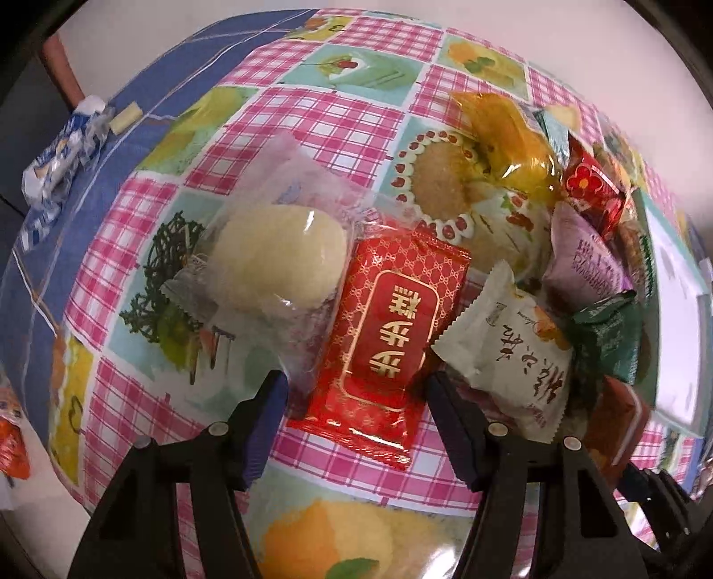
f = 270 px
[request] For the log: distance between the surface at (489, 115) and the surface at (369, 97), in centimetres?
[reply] About 9.4cm.
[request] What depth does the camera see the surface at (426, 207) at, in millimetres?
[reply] About 145mm.
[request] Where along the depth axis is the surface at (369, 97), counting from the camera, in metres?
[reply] About 0.170m.
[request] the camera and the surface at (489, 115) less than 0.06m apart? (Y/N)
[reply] N.
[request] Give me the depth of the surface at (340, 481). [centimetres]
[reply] About 10.9cm.
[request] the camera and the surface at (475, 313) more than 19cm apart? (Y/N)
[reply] N.
